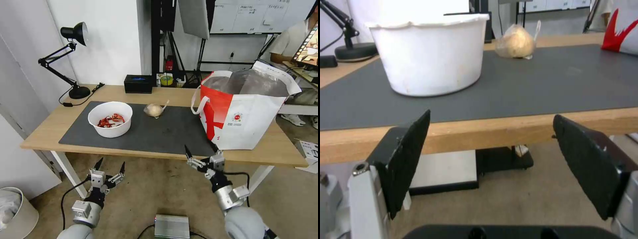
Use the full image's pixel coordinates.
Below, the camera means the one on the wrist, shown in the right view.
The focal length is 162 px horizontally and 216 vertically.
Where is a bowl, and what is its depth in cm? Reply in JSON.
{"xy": [429, 56], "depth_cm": 25.1}
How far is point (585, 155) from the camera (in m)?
0.092
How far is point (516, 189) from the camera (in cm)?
118.8
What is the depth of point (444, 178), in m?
1.157
